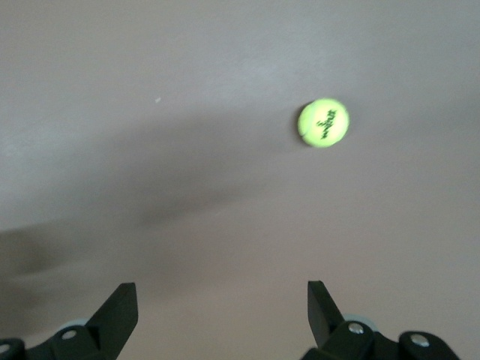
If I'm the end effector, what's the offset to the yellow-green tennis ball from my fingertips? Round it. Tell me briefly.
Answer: 12 centimeters to the right, 12 centimeters up and 24 centimeters forward.
